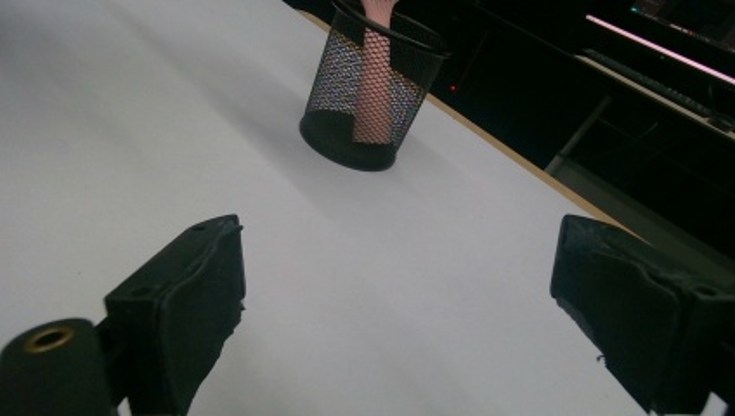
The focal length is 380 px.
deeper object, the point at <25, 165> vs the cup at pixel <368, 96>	The cup at pixel <368, 96>.
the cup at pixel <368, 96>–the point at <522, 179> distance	22.3 cm.
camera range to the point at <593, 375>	20.5 cm.
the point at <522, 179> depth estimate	39.7 cm.
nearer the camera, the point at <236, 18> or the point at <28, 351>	The point at <28, 351>.
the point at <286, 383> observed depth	14.3 cm.
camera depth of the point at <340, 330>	17.0 cm.
